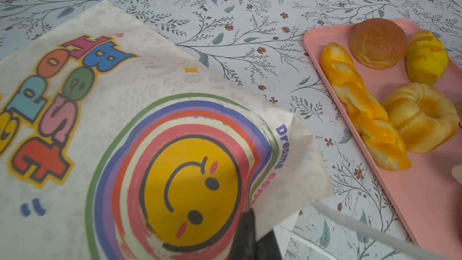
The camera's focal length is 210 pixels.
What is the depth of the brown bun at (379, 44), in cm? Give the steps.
Real size ≈ 8.4 cm
Endpoints: (367, 19), (390, 67)
Size in pixels = √((390 − 367)² + (67 − 19)²) = 53 px
Depth = focal length × real size / size in pixels = 210 × 8.4 / 53 = 33.3 cm
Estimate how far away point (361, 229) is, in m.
0.235
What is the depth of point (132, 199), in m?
0.125
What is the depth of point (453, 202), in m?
0.263
